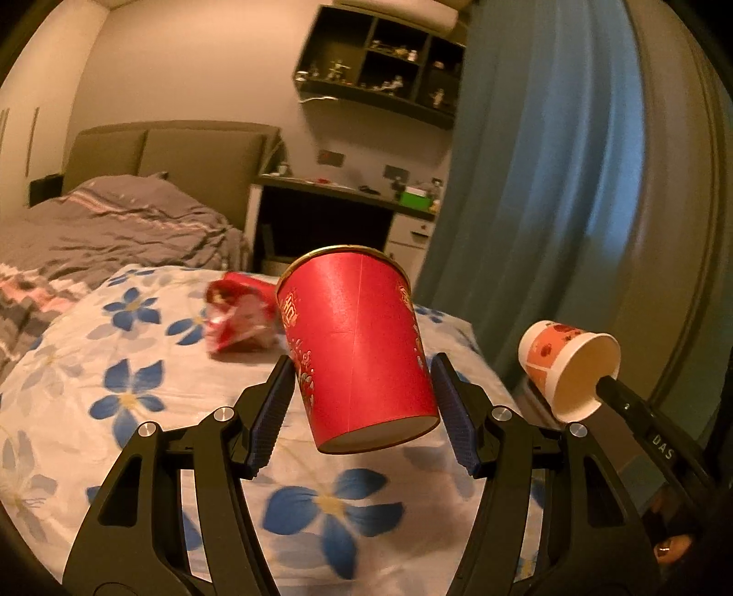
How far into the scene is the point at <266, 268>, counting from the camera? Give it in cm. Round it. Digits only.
152

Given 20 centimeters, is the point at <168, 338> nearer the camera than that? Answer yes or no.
no

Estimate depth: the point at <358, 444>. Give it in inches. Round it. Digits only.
4

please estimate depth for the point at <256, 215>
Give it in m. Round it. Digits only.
1.25

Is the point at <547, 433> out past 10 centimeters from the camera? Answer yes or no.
no

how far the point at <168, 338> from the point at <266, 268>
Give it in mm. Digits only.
1298

